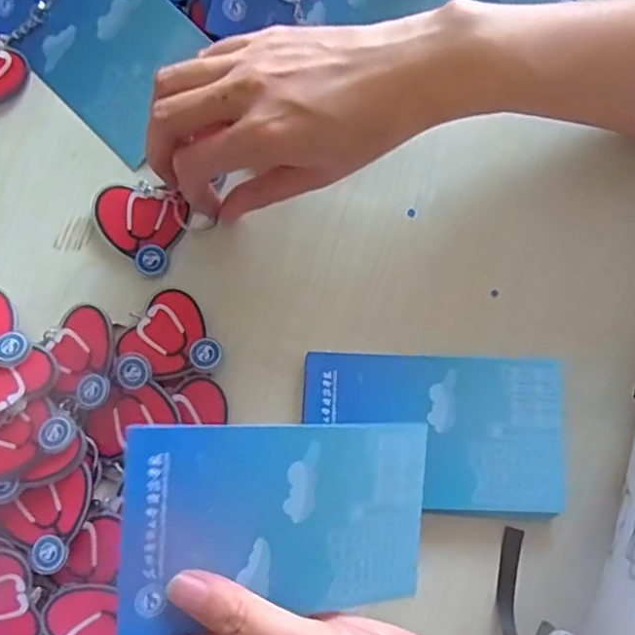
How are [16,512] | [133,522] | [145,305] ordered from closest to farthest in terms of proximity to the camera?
[133,522] → [16,512] → [145,305]

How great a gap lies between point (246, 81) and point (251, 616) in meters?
0.23

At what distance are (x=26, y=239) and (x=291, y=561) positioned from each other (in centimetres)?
23.4

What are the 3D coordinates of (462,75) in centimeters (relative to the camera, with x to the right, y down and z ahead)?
(6.7, -11.0, 30.2)

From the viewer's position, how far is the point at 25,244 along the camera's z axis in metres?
0.35

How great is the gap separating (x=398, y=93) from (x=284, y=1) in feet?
0.33

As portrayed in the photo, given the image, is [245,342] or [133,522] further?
[245,342]

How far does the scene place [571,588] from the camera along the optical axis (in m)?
0.31

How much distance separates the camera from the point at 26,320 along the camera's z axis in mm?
338

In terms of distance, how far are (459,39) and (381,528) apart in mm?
221

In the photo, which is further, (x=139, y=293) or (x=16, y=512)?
(x=139, y=293)

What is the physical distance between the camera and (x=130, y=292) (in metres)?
0.34

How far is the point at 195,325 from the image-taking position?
337 mm

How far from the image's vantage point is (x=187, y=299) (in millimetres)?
341

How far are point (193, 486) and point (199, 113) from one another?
175 mm

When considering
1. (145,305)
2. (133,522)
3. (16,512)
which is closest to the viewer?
(133,522)

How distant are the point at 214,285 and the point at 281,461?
13.1 centimetres

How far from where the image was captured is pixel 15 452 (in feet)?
1.00

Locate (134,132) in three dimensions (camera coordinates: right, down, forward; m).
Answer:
(-0.103, -0.102, 0.365)

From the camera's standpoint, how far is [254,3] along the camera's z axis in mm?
355

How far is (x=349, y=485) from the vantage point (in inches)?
10.25

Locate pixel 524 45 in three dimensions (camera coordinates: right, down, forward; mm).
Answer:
(95, -123, 302)

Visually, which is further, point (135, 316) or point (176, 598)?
point (135, 316)
